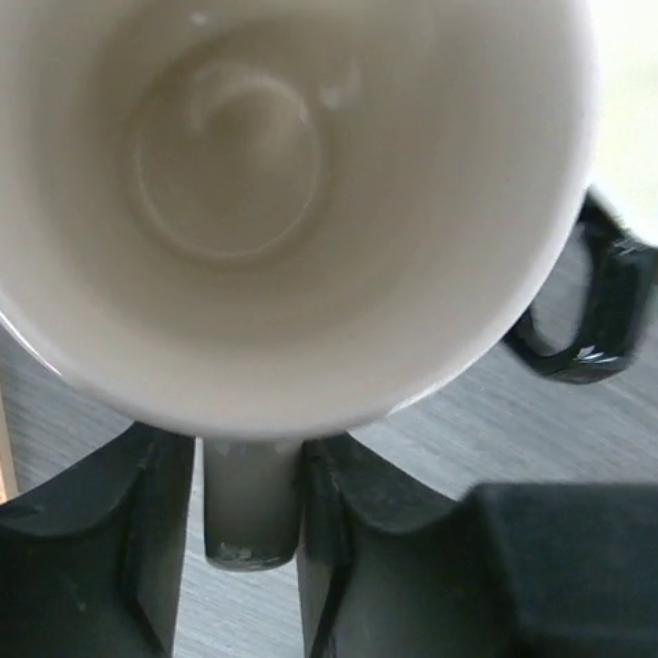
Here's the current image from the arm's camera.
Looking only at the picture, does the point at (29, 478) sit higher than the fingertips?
No
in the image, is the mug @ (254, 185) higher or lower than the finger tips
Higher
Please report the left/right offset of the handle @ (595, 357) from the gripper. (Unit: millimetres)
81 millimetres right
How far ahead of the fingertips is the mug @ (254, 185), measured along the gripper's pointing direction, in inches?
1.8 inches
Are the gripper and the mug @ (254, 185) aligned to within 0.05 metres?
Yes
